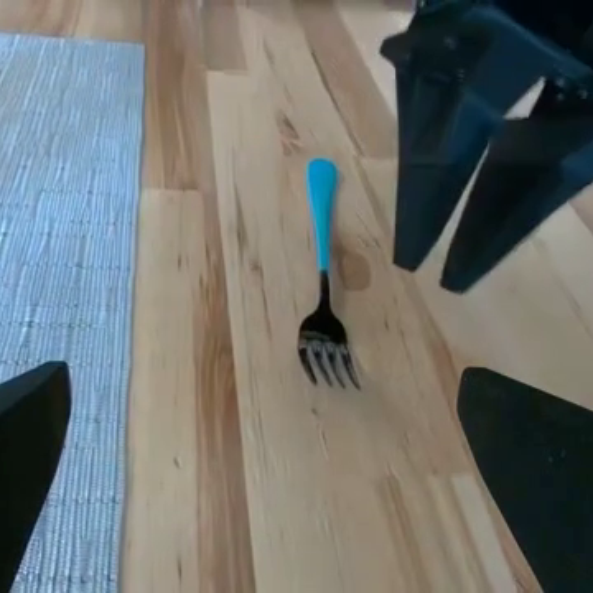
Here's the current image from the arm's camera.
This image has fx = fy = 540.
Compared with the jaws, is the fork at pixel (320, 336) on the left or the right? Right.
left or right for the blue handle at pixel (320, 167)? Right.
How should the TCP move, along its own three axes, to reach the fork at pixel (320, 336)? 0.030 metres right; 0.040 metres down; 0.121 metres forward.
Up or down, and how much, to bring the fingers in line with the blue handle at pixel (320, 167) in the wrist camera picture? 0.021 metres up.
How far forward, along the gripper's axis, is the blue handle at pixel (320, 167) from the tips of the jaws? Roughly 0.239 metres.
